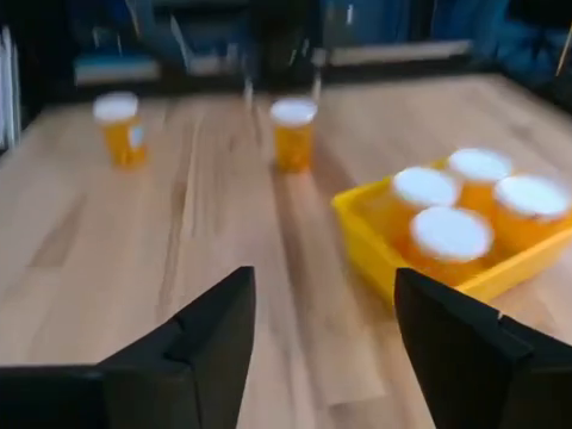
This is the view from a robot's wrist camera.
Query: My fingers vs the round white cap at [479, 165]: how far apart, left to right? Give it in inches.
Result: 5.1 inches right.
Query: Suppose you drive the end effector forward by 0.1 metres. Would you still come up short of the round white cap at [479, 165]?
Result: Yep.
